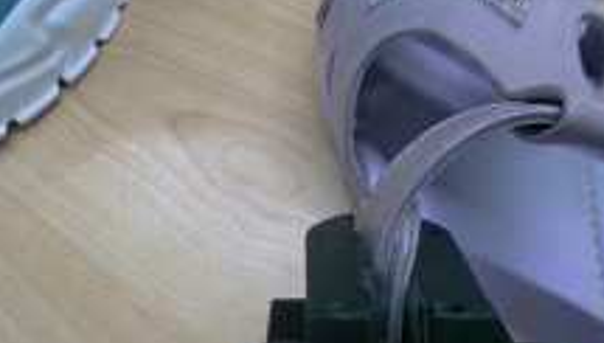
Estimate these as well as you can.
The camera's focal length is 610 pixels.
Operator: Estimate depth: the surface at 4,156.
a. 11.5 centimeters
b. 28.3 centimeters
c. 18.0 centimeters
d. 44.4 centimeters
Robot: c. 18.0 centimeters
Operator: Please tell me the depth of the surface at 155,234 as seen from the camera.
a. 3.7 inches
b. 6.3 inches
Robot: b. 6.3 inches
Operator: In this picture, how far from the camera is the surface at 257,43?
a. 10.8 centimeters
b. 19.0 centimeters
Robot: b. 19.0 centimeters
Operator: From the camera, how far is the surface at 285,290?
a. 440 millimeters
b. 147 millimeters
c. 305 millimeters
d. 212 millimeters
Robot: b. 147 millimeters
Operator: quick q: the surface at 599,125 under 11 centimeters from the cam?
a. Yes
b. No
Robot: a. Yes
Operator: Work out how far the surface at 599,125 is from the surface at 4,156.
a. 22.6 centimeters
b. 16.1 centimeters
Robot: b. 16.1 centimeters
